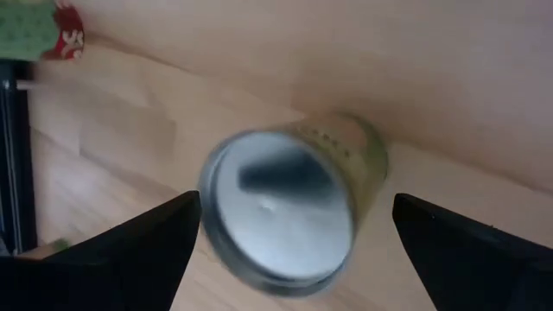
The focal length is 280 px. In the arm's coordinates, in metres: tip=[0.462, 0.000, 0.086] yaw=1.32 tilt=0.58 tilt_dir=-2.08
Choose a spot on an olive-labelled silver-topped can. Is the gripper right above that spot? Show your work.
Olive-labelled silver-topped can: at (292, 177)
Spot straight below the gripper: (304, 207)
Offset right in the image ≈ -0.004 m
Offset up in the image ≈ 0.012 m
Image right, in the arm's axes = (cos(yaw), sin(yaw)) = (cos(1.32), sin(1.32)) = (0.248, 0.969)
Image up, in the arm's axes = (-sin(yaw), cos(yaw)) = (-0.969, 0.248)
Move = offset right × image right + offset up × image up = -0.004 × (0.248, 0.969) + 0.012 × (-0.969, 0.248) = (-0.013, -0.001) m
Target = tip + move = (0.462, 0.000) + (-0.013, -0.001) = (0.449, -0.001) m
Distance to move = √((-0.013)² + (-0.001)²) = 0.013 m
Lined up (within 0.02 m)? 0.013 < 0.02, so yes
